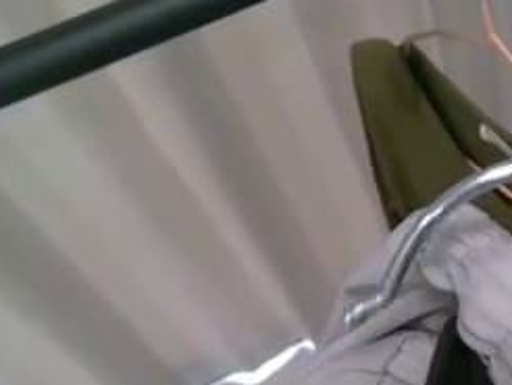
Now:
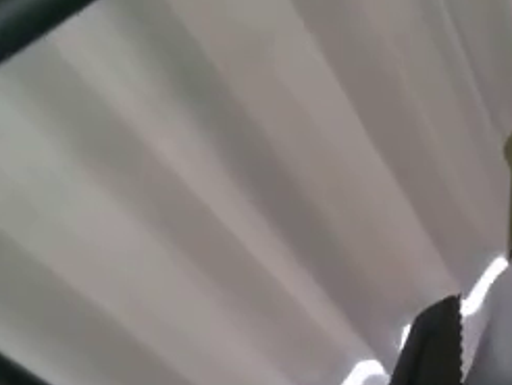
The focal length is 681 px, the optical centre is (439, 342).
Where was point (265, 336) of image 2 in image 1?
[218, 300]
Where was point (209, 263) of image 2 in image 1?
[175, 222]
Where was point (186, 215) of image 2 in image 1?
[161, 173]
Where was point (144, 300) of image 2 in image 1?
[104, 244]
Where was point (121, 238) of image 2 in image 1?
[92, 182]
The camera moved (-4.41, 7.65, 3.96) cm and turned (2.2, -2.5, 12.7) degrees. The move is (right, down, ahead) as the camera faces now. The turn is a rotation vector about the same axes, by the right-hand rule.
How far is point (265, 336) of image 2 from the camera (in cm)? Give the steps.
Same point in image 1: (218, 300)
Lens distortion: small
With the camera's turn undone = (218, 300) rotated by (-2.2, 2.5, -12.7) degrees = (249, 372)
Shift in y = 372 - 336 = 36 px
Pixels from centre = 372 - 342 = 30 px
Depth = (focal length × move down - pixels from centre × move ahead) / shift = (681 × 7.65 - 30 × 3.96) / 36 = (5209.65 - 118.8) / 36 = 5090.85 / 36 = 141.4 cm
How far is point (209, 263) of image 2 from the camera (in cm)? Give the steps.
Same point in image 1: (175, 222)
Lens distortion: small
With the camera's turn undone = (175, 222) rotated by (-2.2, 2.5, -12.7) degrees = (193, 307)
Shift in y = 307 - 263 = 44 px
Pixels from centre = 307 - 342 = -35 px
Depth = (focal length × move down - pixels from centre × move ahead) / shift = (681 × 7.65 - (-35) × 3.96) / 44 = (5209.65 - (-138.6)) / 44 = 5348.25 / 44 = 121.6 cm
